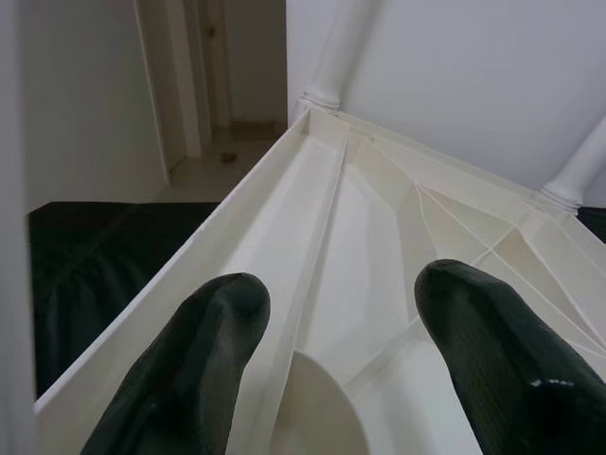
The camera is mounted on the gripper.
In terms of distance from the camera, does point (590, 251) exceed point (484, 187)? (yes/no)
Answer: No
Checking: how far is point (322, 102) from my camera right now? No need to be exact. Write numbers in words.
Answer: Forty-four centimetres
Between point (590, 251) and point (204, 389), how far is it? No need to be exact. Write numbers in words.
Answer: Forty-five centimetres
distance point (346, 72) and point (322, 102)
No need to be exact. Write numbers in words.
Answer: Four centimetres
distance camera point (393, 76)
No need to be exact. Write numbers in words.
Answer: Forty-four centimetres
Camera distance of point (204, 389)? No need to be exact. Write numbers in words.
Answer: Six centimetres
Let me know the depth of point (331, 103). No need to be exact. Write numbers in words.
Answer: Forty-four centimetres
